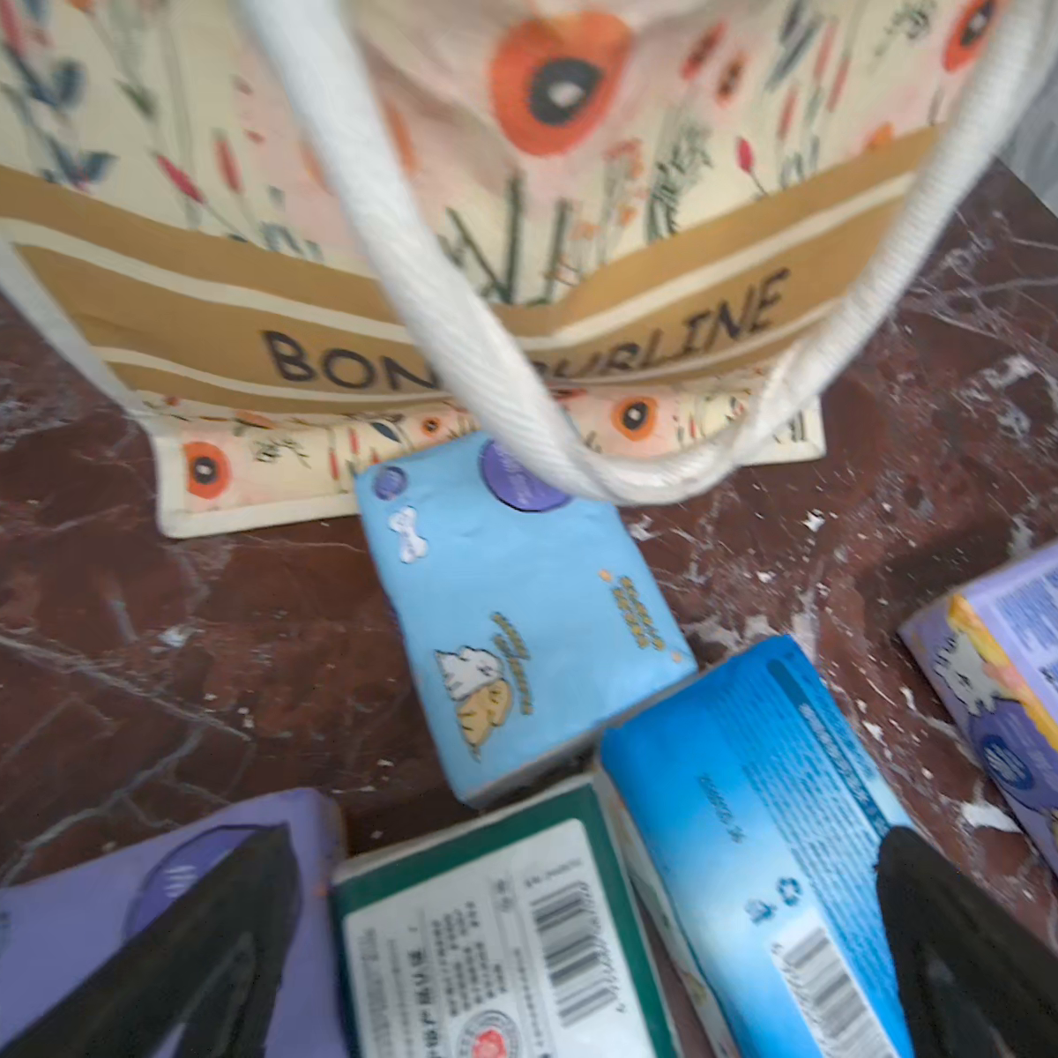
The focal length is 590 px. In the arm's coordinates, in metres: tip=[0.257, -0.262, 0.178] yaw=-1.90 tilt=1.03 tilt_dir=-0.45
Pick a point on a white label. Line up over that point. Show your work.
White label: at (507, 945)
Going straight down, the gripper lands at: (526, 886)
Gap right in the image ≈ -0.005 m
Gap up in the image ≈ -0.016 m
Image right, in the arm's axes = (cos(yaw), sin(yaw)) = (cos(-1.90), sin(-1.90)) = (-0.323, -0.946)
Image up, in the arm's axes = (-sin(yaw), cos(yaw)) = (0.946, -0.323)
Move = gap right × image right + gap up × image up = -0.005 × (-0.323, -0.946) + (-0.016) × (0.946, -0.323) = (-0.014, 0.010) m
Target = tip + move = (0.257, -0.262) + (-0.014, 0.010) = (0.243, -0.252) m
Distance to move = √((-0.014)² + 0.010²) = 0.017 m
Lined up already (within 0.02 m)? 0.017 < 0.02, so yes
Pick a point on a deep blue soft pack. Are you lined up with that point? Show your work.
Deep blue soft pack: at (745, 826)
Going straight down, the gripper lands at: (526, 886)
Gap right in the image ≈ 0.071 m
Gap up in the image ≈ 0.016 m
Image right, in the arm's axes = (cos(yaw), sin(yaw)) = (cos(-1.90), sin(-1.90)) = (-0.323, -0.946)
Image up, in the arm's axes = (-sin(yaw), cos(yaw)) = (0.946, -0.323)
Move = gap right × image right + gap up × image up = 0.071 × (-0.323, -0.946) + 0.016 × (0.946, -0.323) = (-0.008, -0.072) m
Target = tip + move = (0.257, -0.262) + (-0.008, -0.072) = (0.249, -0.334) m
Distance to move = √((-0.008)² + (-0.072)²) = 0.072 m
Lined up (within 0.02 m)? 0.072 ≥ 0.02, so no
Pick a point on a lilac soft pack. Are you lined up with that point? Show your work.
Lilac soft pack: at (97, 905)
Going straight down, the gripper lands at: (526, 886)
Gap right in the image ≈ -0.122 m
Gap up in the image ≈ -0.005 m
Image right, in the arm's axes = (cos(yaw), sin(yaw)) = (cos(-1.90), sin(-1.90)) = (-0.323, -0.946)
Image up, in the arm's axes = (-sin(yaw), cos(yaw)) = (0.946, -0.323)
Move = gap right × image right + gap up × image up = -0.122 × (-0.323, -0.946) + (-0.005) × (0.946, -0.323) = (0.035, 0.117) m
Target = tip + move = (0.257, -0.262) + (0.035, 0.117) = (0.292, -0.145) m
Distance to move = √(0.035² + 0.117²) = 0.122 m
Lined up (within 0.02 m)? 0.122 ≥ 0.02, so no
